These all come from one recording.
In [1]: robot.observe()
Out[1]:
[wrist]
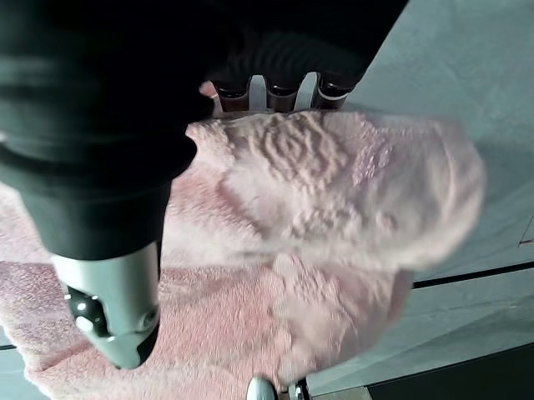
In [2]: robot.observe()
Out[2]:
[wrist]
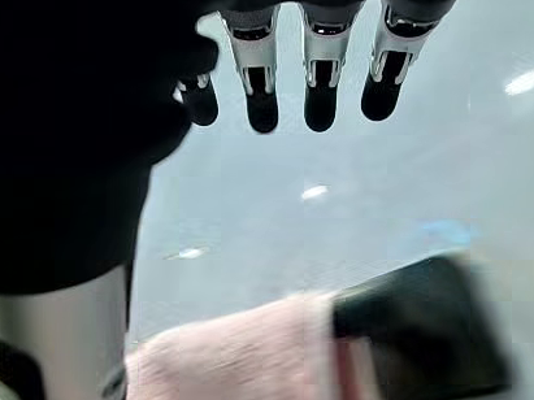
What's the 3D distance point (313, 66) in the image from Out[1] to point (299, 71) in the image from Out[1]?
approximately 0.005 meters

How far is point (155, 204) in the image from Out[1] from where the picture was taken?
approximately 0.064 meters

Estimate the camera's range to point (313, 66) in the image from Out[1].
approximately 0.085 meters

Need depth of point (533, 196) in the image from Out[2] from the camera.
approximately 0.221 meters

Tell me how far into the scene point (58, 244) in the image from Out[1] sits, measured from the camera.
approximately 0.061 meters

